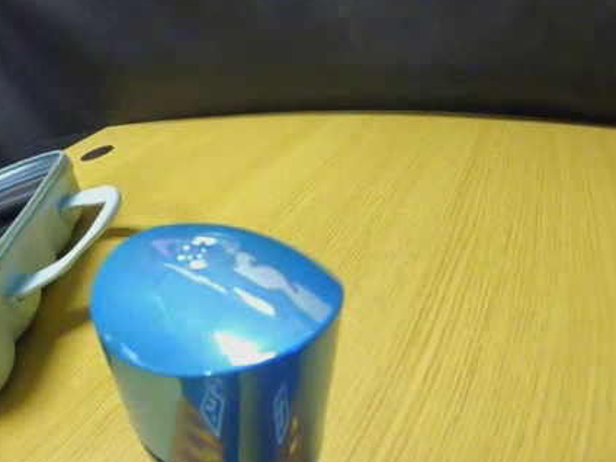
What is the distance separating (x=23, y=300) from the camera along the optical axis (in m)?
0.27

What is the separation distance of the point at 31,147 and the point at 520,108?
3.246 feet

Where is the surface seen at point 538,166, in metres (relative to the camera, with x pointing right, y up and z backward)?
(0.212, 0.071, -0.388)

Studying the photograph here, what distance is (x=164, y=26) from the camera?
61.2 centimetres

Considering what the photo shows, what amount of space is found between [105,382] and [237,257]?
0.23 meters

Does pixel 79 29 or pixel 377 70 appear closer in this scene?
pixel 377 70

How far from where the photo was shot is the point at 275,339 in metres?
0.06

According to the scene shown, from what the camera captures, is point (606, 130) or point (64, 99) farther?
point (64, 99)

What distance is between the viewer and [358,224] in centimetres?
35.5

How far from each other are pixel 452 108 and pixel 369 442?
1.535 ft

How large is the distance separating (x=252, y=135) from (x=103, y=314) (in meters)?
0.55

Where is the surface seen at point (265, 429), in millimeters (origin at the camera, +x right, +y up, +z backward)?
(-5, -31, -59)

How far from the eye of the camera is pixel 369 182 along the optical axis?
0.41m

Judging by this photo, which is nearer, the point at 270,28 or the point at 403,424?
the point at 403,424

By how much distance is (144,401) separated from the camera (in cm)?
5.8

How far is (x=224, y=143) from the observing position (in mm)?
586

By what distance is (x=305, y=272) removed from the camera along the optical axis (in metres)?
0.07

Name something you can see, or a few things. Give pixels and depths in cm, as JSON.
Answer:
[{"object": "blue-capped green bottle", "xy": [220, 378], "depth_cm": 5.2}, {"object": "wooden table", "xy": [551, 320], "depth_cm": 23.0}]
